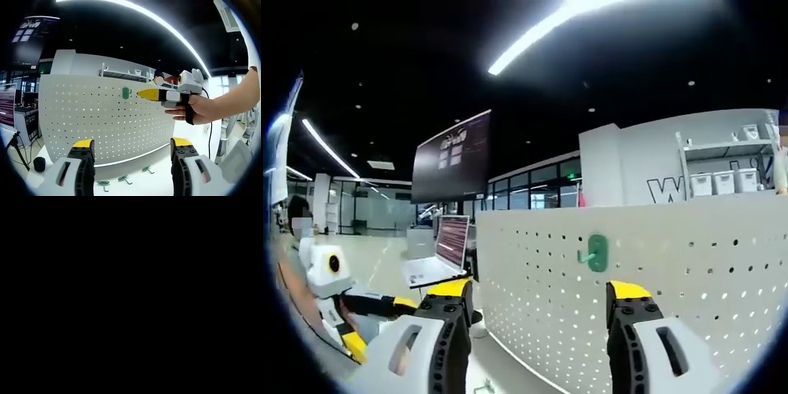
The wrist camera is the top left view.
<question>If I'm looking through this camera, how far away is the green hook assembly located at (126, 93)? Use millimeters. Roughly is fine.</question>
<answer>~334mm</answer>
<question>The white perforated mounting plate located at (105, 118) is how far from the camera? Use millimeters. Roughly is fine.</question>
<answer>~297mm</answer>
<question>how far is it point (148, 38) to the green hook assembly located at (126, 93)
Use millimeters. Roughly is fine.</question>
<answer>~2430mm</answer>
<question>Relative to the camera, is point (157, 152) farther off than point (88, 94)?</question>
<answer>yes</answer>
